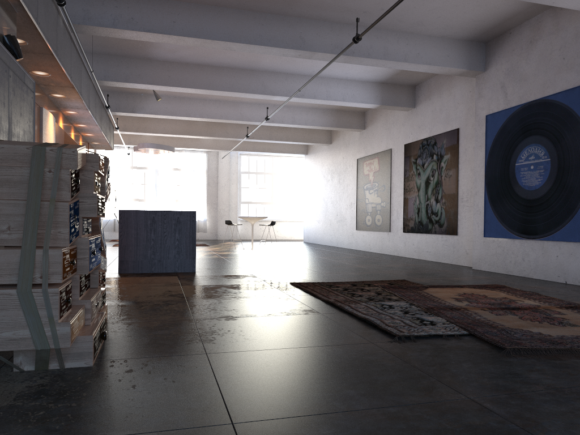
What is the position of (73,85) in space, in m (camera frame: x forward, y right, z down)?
(7.09, -3.37, -2.03)

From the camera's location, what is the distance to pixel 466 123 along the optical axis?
9.65 metres

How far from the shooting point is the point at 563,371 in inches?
110

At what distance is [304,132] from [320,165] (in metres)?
1.79

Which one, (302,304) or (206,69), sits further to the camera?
(206,69)

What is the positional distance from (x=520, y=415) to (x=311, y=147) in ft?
57.8

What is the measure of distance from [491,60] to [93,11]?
632 centimetres

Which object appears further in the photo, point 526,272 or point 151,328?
point 526,272

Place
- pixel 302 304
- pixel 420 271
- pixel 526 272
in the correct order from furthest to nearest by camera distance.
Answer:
pixel 420 271 → pixel 526 272 → pixel 302 304

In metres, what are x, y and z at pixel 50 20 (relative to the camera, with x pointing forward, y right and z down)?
(5.54, -2.89, -2.29)

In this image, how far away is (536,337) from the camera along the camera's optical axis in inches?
137

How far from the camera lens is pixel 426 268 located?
358 inches

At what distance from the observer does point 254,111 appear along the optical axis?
13.4 m

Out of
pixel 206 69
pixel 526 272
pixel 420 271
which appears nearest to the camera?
pixel 526 272

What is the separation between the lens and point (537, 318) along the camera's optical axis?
415 centimetres

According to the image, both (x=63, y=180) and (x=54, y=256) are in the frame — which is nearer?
(x=54, y=256)

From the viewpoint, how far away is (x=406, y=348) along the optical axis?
325 cm

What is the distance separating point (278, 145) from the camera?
1951 cm

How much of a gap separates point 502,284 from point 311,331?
404 cm

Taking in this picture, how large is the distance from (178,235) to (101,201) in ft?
14.7

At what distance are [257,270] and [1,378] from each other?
579 cm

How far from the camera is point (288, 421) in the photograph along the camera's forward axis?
2.05 meters

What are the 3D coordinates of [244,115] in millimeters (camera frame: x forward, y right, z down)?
(13343, -1769, -2996)
